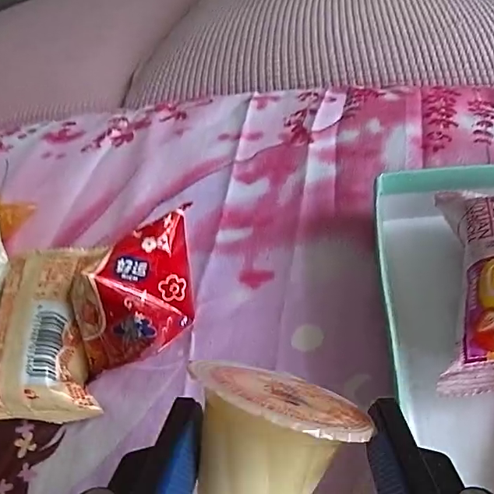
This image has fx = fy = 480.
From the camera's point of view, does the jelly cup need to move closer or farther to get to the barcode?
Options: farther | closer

farther

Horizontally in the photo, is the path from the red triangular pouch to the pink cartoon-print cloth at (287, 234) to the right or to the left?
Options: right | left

right

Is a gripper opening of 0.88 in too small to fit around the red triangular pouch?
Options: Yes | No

Yes

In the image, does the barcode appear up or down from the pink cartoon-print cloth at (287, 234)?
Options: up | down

down

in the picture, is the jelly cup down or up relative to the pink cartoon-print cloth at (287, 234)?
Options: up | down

down

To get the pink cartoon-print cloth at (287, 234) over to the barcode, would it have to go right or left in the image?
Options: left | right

left

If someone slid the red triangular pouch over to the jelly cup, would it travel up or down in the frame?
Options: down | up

down

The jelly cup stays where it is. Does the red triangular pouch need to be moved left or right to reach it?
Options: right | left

right

